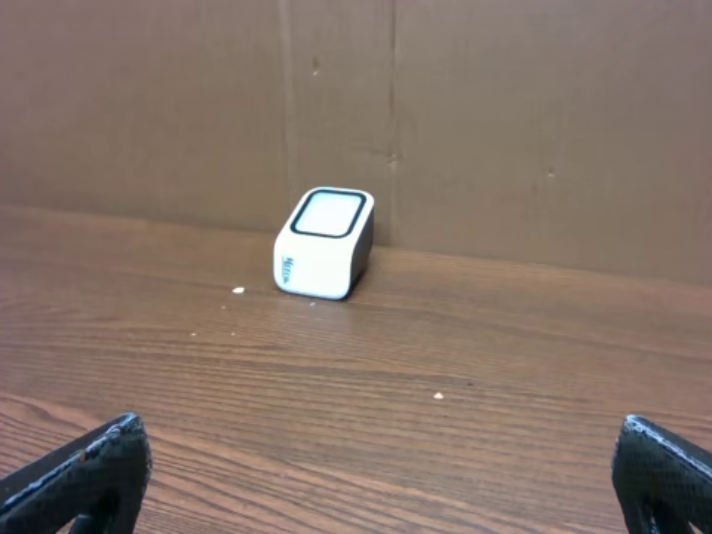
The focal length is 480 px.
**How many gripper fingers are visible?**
Two

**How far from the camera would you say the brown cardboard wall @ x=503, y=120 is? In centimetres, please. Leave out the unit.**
55.2

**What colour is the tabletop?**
Brown

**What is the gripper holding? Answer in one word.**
Nothing

